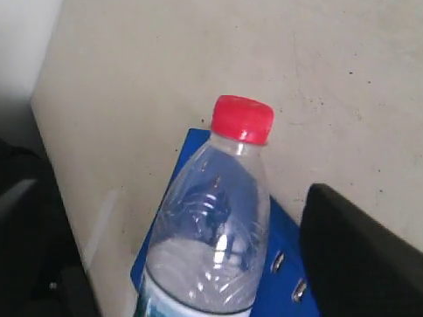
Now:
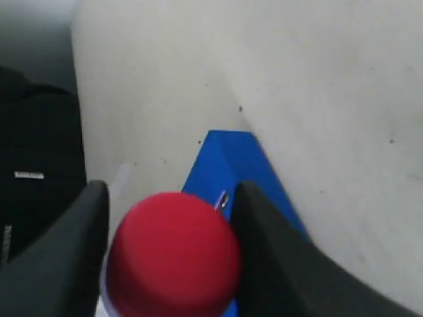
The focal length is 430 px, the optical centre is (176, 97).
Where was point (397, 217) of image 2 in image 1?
[288, 146]
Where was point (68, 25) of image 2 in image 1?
[28, 102]
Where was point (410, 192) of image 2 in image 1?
[292, 133]
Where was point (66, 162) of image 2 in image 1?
[50, 208]
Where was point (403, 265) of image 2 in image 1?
[294, 165]
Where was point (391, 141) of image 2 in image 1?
[282, 113]
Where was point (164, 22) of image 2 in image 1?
[136, 82]
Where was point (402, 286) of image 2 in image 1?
[295, 175]
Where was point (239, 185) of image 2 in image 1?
on the gripper
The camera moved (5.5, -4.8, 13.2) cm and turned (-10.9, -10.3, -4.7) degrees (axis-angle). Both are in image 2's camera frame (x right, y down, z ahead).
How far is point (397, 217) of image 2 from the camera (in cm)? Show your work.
Match in image 1: (288, 146)
Lens distortion: small
With the camera's turn undone = (288, 146) rotated by (10.9, 10.3, 4.7) degrees = (373, 77)
Shift in y = 77 - 217 = -140 px
Pixels from centre = 77 - 97 = -20 px
Depth = (focal length * move down - pixels from centre * move ahead) / shift = (430 * (-4.8) - (-20) * 13.2) / (-140) = (-2064 - (-264)) / (-140) = -1800 / (-140) = 12.9 cm
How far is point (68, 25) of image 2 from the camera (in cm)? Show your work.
Match in image 1: (28, 102)
Lens distortion: small
With the camera's turn undone = (28, 102) rotated by (10.9, 10.3, 4.7) degrees = (112, 12)
Shift in x = 112 - 68 = 44 px
Pixels from centre = 112 - 176 = -64 px
Depth = (focal length * move right - pixels from centre * move ahead) / shift = (430 * 5.5 - (-64) * 13.2) / 44 = (2365 - (-844.8)) / 44 = 3209.8 / 44 = 73.0 cm
